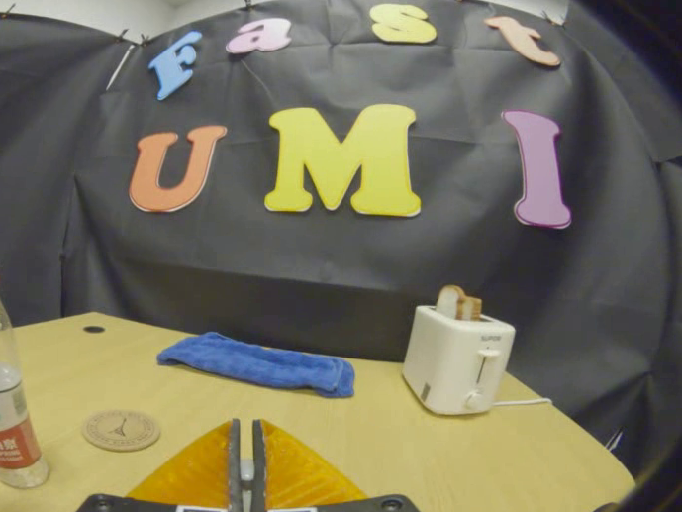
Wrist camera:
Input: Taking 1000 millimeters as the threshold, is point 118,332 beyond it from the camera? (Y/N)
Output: N
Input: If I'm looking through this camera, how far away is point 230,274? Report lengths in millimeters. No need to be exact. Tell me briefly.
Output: The camera is separated from point 230,274 by 694 millimeters.
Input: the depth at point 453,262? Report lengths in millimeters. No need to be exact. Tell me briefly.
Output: Seen from the camera, point 453,262 lies at a depth of 627 millimeters.
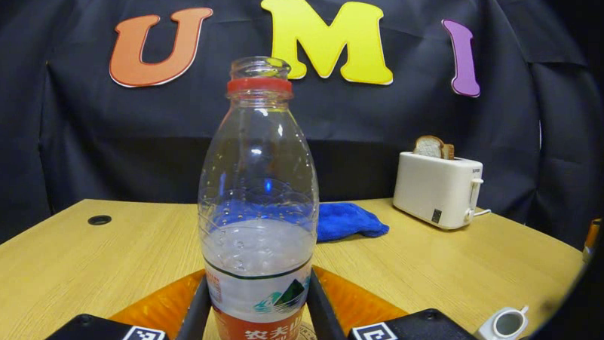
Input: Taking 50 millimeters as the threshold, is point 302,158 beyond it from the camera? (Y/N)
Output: Y
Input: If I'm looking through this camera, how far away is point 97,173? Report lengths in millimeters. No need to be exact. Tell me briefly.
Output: The camera is separated from point 97,173 by 451 millimeters.
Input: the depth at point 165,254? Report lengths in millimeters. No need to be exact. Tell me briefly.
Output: Seen from the camera, point 165,254 lies at a depth of 275 millimeters.
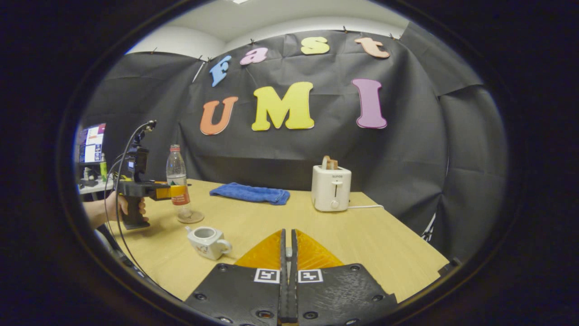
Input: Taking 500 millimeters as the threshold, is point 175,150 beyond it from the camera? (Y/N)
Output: N
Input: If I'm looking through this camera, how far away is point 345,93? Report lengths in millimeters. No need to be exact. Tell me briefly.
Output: The camera is separated from point 345,93 by 573 millimeters.
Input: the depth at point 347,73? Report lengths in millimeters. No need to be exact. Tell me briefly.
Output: Seen from the camera, point 347,73 lies at a depth of 560 millimeters.
